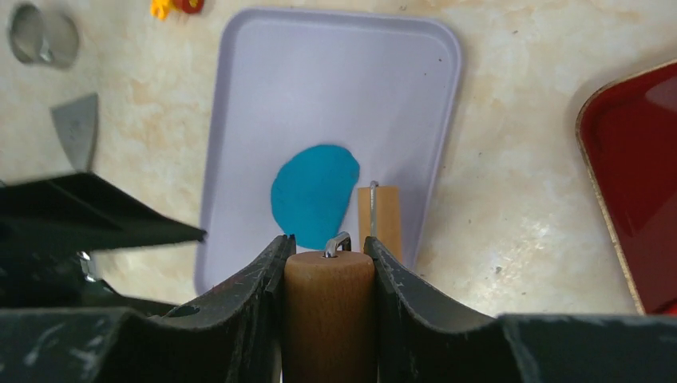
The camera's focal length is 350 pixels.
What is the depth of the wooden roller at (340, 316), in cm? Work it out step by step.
Real span ~ 2.7 cm
Edge pixels: (284, 316), (374, 316)
Span in pixels = 374 - 284 = 90 px
Distance = focal length * real span / span in pixels = 350 * 2.7 / 90 = 10.5 cm
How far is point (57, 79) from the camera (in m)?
0.430
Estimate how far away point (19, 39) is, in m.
0.394
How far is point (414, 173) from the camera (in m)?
0.287
